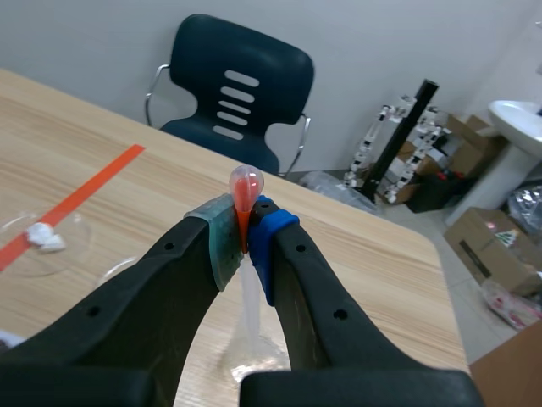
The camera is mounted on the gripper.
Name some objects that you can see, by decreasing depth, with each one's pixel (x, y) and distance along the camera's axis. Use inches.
1. cardboard box: [408, 191]; 76.8 in
2. cardboard box: [475, 153]; 76.7 in
3. cardboard box: [428, 166]; 74.6 in
4. cardboard box: [407, 147]; 72.6 in
5. clear plastic bag: [321, 182]; 68.3 in
6. white pedestal sink: [519, 122]; 66.0 in
7. cardboard box: [517, 267]; 63.2 in
8. clear plastic bag: [519, 312]; 62.8 in
9. dark green chair: [243, 80]; 41.9 in
10. clear petri dish: [74, 230]; 15.0 in
11. clear petri dish: [124, 264]; 14.5 in
12. white cotton ball: [56, 242]; 13.8 in
13. white cotton ball: [38, 233]; 13.8 in
14. red tape strip: [17, 246]; 13.5 in

